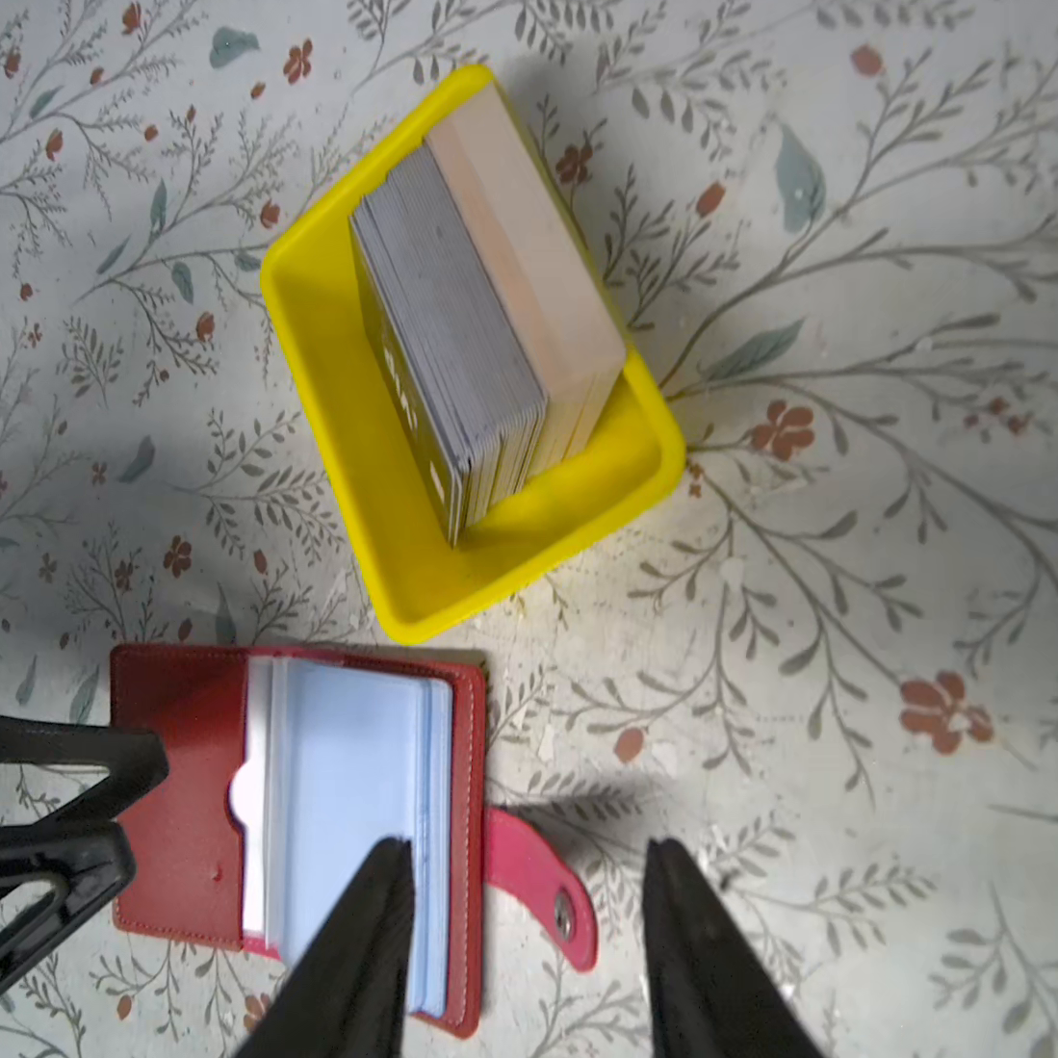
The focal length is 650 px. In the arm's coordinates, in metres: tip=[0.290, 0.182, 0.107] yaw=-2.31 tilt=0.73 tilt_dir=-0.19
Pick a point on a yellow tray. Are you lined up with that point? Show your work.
Yellow tray: pixel (430, 584)
Going straight down, the gripper lands at: (683, 751)
Error right in the image ≈ -0.071 m
Error up in the image ≈ 0.042 m
Image right, in the arm's axes = (cos(yaw), sin(yaw)) = (cos(-2.31), sin(-2.31)) = (-0.674, -0.739)
Image up, in the arm's axes = (-sin(yaw), cos(yaw)) = (0.739, -0.674)
Move = error right · image right + error up · image up = -0.071 · (-0.674, -0.739) + 0.042 · (0.739, -0.674) = (0.079, 0.024) m
Target = tip + move = (0.290, 0.182) + (0.079, 0.024) = (0.369, 0.206) m
Distance to move = √(0.079² + 0.024²) = 0.083 m
Lined up (within 0.02 m)? 0.083 ≥ 0.02, so no
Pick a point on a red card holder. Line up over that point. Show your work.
Red card holder: pixel (180, 689)
Going straight down, the gripper lands at: (683, 751)
Error right in the image ≈ -0.191 m
Error up in the image ≈ 0.006 m
Image right, in the arm's axes = (cos(yaw), sin(yaw)) = (cos(-2.31), sin(-2.31)) = (-0.674, -0.739)
Image up, in the arm's axes = (-sin(yaw), cos(yaw)) = (0.739, -0.674)
Move = error right · image right + error up · image up = -0.191 · (-0.674, -0.739) + 0.006 · (0.739, -0.674) = (0.133, 0.137) m
Target = tip + move = (0.290, 0.182) + (0.133, 0.137) = (0.423, 0.319) m
Distance to move = √(0.133² + 0.137²) = 0.191 m
Already lined up (within 0.02 m)? 0.191 ≥ 0.02, so no
